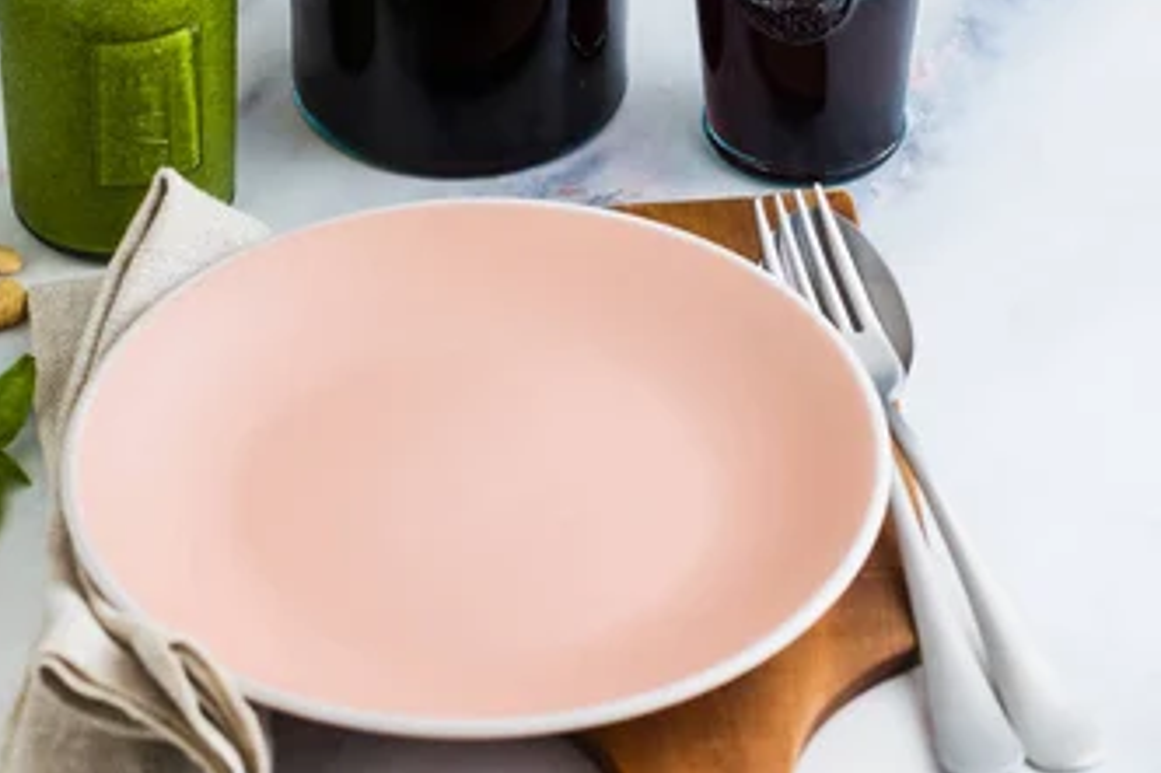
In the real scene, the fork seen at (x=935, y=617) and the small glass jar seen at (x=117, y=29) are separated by 10.7 inches, point to point.
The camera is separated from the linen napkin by 41.1 inches.
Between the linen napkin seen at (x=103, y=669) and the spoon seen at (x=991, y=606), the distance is 8.6 inches.
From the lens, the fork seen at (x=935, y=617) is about 42.7 inches away.
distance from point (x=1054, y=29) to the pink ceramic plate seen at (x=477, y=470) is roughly 11.0 inches
